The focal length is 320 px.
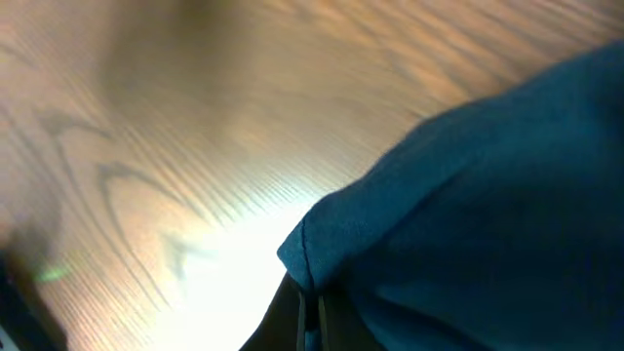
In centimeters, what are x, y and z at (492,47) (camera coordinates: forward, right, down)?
(20.2, 11.8, -8.2)

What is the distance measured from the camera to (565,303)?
0.19m

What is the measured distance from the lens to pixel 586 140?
18.8 cm

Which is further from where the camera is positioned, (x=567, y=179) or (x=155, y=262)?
(x=155, y=262)

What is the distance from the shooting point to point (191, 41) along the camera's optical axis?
277 millimetres

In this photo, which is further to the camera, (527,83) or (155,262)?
(155,262)

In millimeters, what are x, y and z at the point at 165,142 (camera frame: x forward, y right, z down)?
(280, -128, -28)

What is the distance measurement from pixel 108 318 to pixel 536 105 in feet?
1.26

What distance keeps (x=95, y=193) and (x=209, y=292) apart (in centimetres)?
15.4

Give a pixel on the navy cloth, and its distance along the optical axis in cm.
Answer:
[468, 195], 20.8 cm

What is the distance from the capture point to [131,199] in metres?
0.29

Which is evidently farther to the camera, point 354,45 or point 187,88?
point 187,88

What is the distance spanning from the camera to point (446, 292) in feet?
0.69

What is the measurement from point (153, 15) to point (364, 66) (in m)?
0.21

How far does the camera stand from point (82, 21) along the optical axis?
1.055 feet

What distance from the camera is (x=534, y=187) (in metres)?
0.20

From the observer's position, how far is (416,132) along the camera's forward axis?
0.701 feet

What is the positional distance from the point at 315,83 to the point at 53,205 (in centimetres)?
29.7
